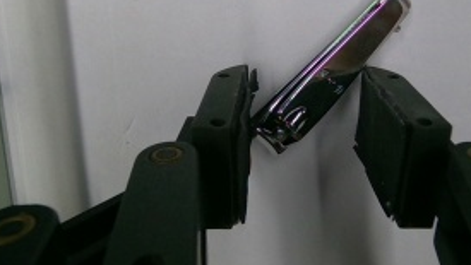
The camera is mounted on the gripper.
[request] Distance of the small shiny metal clip from the lens in centimetres? Answer in a sentence.
[reply] Its depth is about 10 cm.
[request] Before I do anything, I need to know how wide the small shiny metal clip is. Use centimetres. Tell me briefly.
[reply] Close to 1 cm.
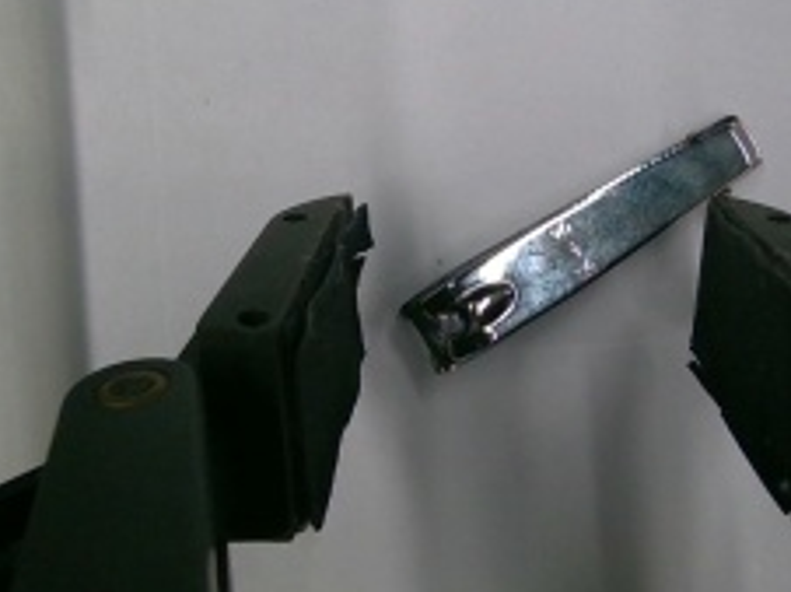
[request] Distance of the small shiny metal clip from the lens in centimetres? Answer in a sentence.
[reply] Its depth is about 10 cm.
